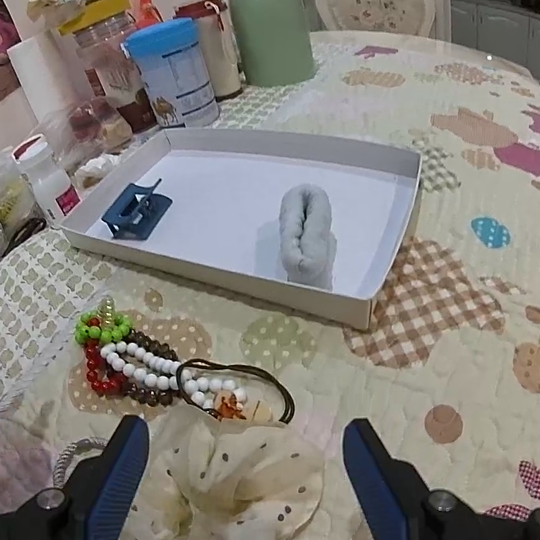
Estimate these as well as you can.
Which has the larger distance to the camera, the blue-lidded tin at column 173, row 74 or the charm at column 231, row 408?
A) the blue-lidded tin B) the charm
A

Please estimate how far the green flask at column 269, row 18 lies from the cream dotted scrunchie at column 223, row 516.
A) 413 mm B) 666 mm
B

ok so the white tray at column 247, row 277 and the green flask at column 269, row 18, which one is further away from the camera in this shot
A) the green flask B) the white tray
A

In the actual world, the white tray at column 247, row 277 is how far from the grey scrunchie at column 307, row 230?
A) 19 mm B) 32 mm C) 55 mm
C

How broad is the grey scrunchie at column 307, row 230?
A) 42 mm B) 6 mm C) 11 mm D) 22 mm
A

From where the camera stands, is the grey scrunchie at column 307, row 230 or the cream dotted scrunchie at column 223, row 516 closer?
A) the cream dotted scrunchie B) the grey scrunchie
A

